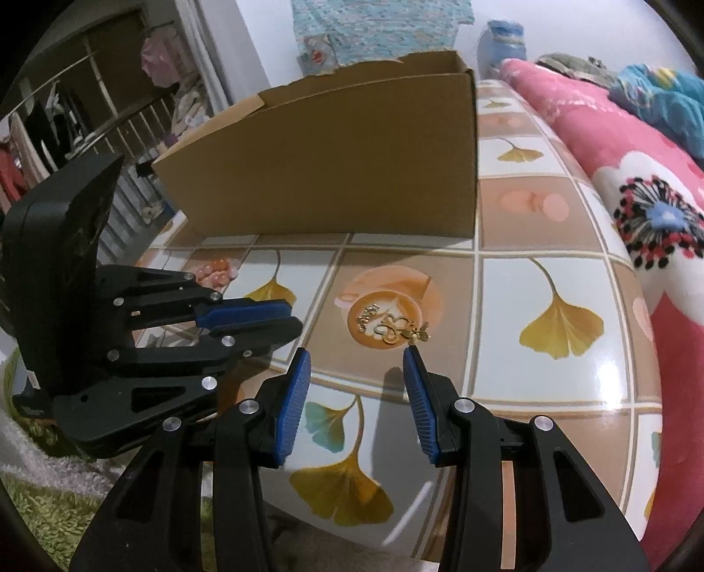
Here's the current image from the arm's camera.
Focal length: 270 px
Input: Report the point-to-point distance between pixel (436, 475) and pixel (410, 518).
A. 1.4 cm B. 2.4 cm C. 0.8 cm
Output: B.
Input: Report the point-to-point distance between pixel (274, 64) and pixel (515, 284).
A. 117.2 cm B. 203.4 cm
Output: B.
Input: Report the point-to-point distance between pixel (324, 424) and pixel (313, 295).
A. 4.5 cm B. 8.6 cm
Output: B.
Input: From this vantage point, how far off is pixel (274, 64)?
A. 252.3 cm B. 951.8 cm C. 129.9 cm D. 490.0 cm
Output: C.
